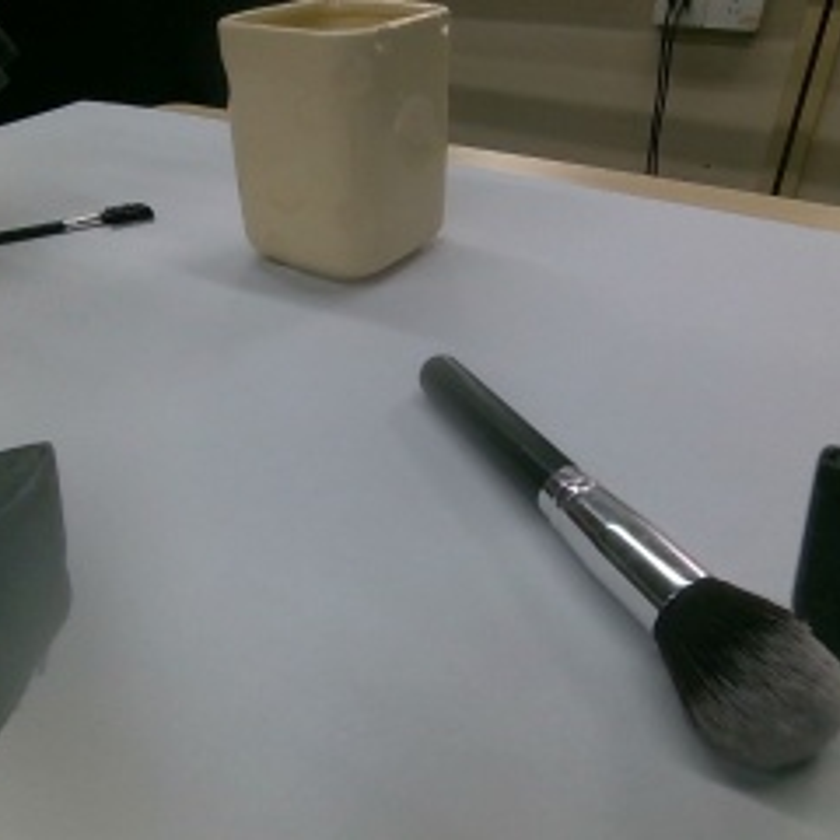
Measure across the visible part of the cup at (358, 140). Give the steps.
True size ≈ 9.7 cm
Edge pixels: (232, 140), (446, 140)
Size in pixels = 446 - 232 = 214 px
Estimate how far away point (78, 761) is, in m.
0.169
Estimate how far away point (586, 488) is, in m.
0.209
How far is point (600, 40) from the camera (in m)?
1.394
